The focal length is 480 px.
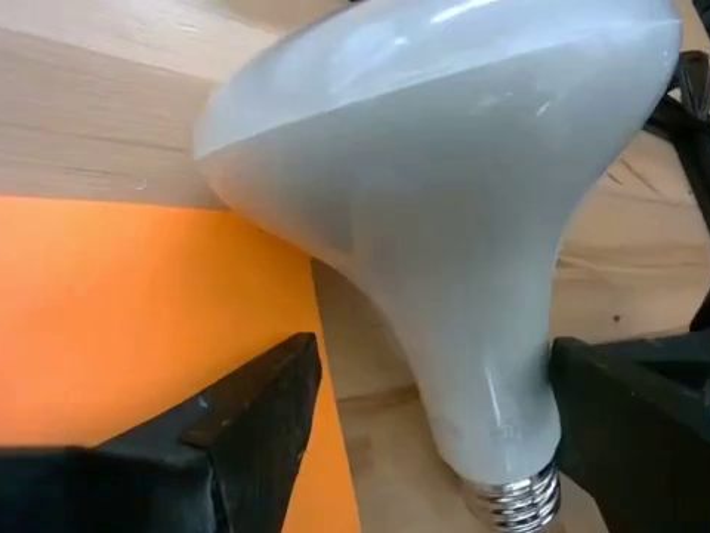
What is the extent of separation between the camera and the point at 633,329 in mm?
203

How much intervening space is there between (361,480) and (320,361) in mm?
28

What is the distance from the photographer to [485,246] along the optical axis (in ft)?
0.272

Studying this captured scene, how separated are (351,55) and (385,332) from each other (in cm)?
7.2

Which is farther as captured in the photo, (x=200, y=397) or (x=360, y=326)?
(x=360, y=326)

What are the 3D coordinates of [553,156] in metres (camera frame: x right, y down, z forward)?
(0.031, -0.017, 0.074)

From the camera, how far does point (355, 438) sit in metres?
0.110

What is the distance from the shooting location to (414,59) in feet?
0.220

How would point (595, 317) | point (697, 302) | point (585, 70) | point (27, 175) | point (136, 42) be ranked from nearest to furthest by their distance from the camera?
point (585, 70)
point (27, 175)
point (136, 42)
point (595, 317)
point (697, 302)

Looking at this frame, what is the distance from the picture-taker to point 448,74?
0.066 m

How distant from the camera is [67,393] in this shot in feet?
0.267

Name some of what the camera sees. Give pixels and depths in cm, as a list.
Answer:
- lightbulb [445,222]: 7.9 cm
- orange sheet [62,313]: 8.4 cm

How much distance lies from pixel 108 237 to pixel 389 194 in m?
0.055

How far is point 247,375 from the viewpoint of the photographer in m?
0.081

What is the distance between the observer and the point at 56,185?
0.091m

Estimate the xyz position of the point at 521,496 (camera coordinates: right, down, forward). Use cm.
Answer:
(3.8, 5.2, 10.6)

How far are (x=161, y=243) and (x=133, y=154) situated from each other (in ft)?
0.066

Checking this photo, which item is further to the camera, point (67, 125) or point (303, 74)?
point (67, 125)
